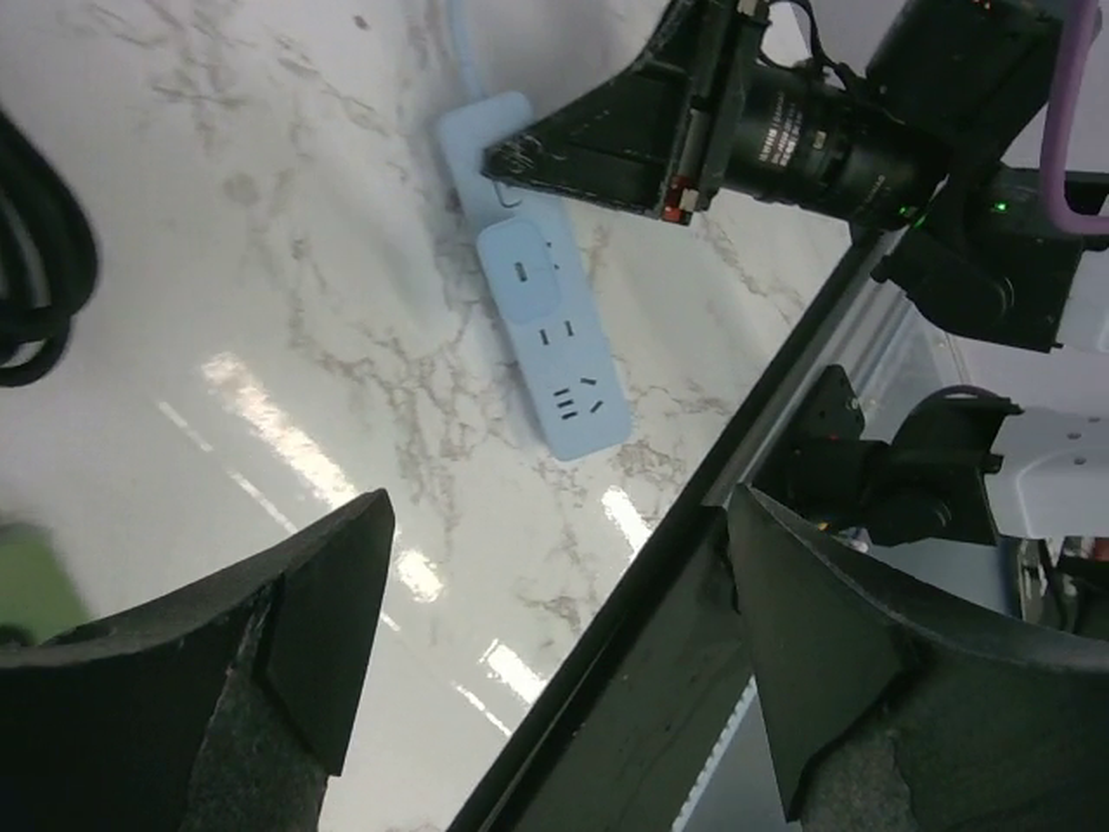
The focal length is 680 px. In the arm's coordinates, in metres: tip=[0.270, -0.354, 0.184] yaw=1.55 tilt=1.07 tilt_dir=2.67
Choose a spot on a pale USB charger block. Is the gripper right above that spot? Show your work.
Pale USB charger block: pixel (529, 255)
Where the gripper would land: (301, 474)
Offset right in the image: about 0.086 m
Offset up in the image: about 0.098 m
Image right, in the arm's axes = (cos(yaw), sin(yaw)) = (cos(1.55), sin(1.55)) = (0.021, 1.000)
Image up, in the arm's axes = (-sin(yaw), cos(yaw)) = (-1.000, 0.021)
Move = offset right * image right + offset up * image up = 0.086 * (0.021, 1.000) + 0.098 * (-1.000, 0.021) = (-0.096, 0.088) m
Target = tip + move = (0.270, -0.354) + (-0.096, 0.088) = (0.174, -0.266) m
Length of the move = sqrt((-0.096)^2 + 0.088^2) = 0.130 m
Lined up (within 0.02 m)? 0.130 >= 0.02, so no
